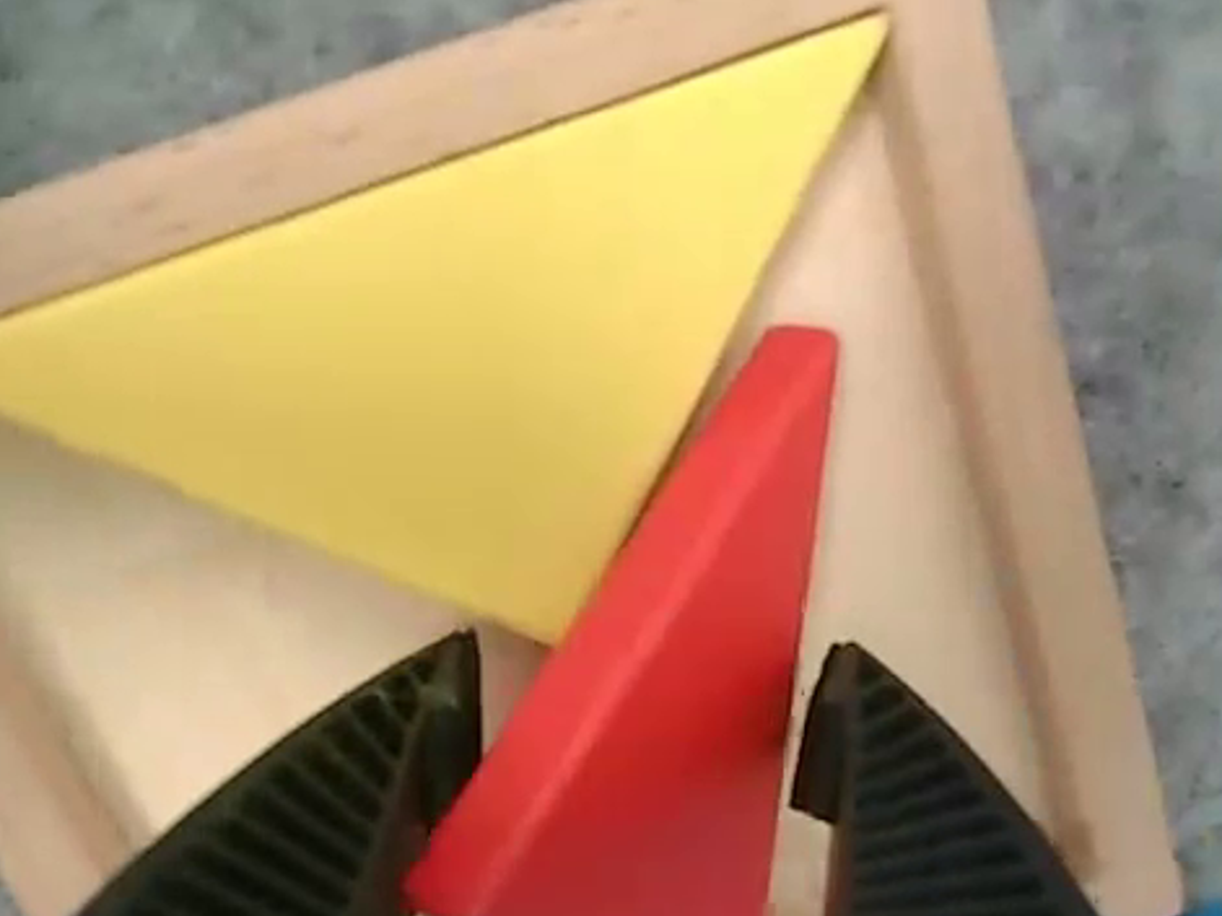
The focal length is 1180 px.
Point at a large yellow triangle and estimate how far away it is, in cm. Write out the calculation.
Pixel: (403, 361)
Edge pixels: (383, 185), (540, 639)
Apparent size = √((540 - 383)² + (639 - 185)²) = 480 px
Real size ≈ 4.8 cm
Distance from the camera = focal length × real size / apparent size = 1180 × 4.8 / 480 = 11.8 cm
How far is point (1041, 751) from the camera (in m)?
0.140
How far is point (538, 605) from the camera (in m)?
0.121
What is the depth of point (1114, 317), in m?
0.130
